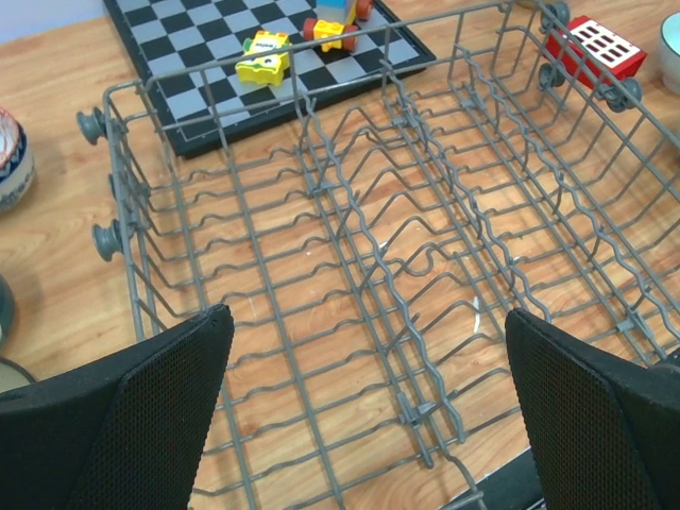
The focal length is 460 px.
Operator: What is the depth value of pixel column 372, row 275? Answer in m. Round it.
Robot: 0.42 meters.
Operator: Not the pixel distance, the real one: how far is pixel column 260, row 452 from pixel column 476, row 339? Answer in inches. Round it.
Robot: 8 inches.
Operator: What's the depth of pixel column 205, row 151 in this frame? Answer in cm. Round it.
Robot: 49 centimeters.
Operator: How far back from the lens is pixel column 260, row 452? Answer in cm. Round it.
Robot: 34 centimeters.
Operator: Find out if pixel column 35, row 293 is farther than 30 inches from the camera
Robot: No.
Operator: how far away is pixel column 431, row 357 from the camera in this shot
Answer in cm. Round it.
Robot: 37 centimeters.
